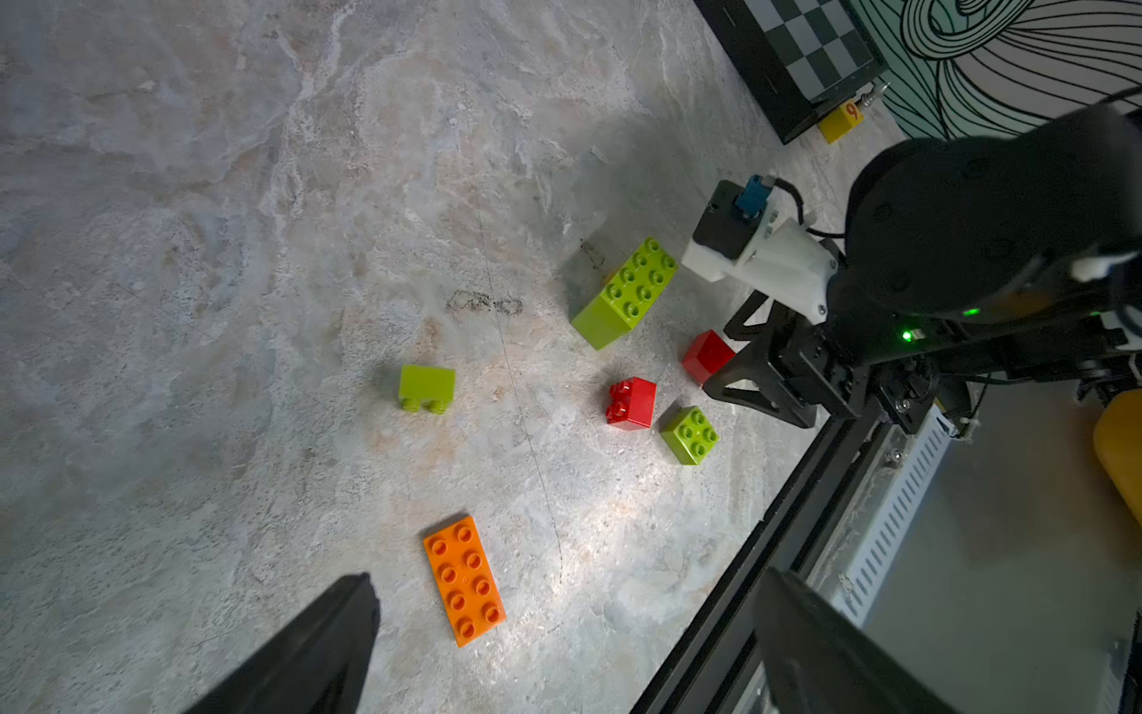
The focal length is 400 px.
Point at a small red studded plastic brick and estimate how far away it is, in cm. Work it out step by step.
Pixel: (632, 395)
Endpoints: (627, 429), (634, 377)
Apparent span = √((634 − 627)² + (429 − 377)²) = 52 px
True span ≈ 3.6 cm
Distance = focal length × true span / apparent span = 400 × 3.6 / 52 = 27.7 cm
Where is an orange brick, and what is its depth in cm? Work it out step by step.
Pixel: (470, 593)
Endpoints: (439, 590), (490, 573)
Apparent span = √((490 − 439)² + (590 − 573)²) = 54 px
True span ≈ 3.1 cm
Distance = focal length × true span / apparent span = 400 × 3.1 / 54 = 23.0 cm
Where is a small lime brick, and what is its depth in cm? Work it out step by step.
Pixel: (687, 435)
Endpoints: (676, 417), (705, 456)
Apparent span = √((705 − 676)² + (456 − 417)²) = 49 px
True span ≈ 3.7 cm
Distance = focal length × true span / apparent span = 400 × 3.7 / 49 = 30.2 cm
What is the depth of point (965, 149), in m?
0.149
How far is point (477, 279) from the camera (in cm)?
29.7
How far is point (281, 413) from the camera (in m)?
0.239
